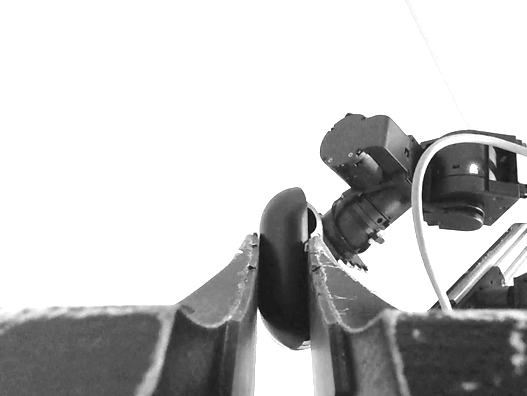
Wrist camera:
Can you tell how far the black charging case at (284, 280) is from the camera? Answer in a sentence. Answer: The camera is 13.0 cm from the black charging case at (284, 280).
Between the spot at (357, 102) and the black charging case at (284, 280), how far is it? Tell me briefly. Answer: Estimated: 57.2 cm.
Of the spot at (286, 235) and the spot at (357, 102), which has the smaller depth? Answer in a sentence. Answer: The spot at (286, 235) is closest.
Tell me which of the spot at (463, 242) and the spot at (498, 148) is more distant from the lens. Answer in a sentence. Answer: My answer is the spot at (463, 242).
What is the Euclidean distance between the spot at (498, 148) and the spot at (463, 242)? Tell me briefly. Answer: Roughly 44.2 cm in a straight line.
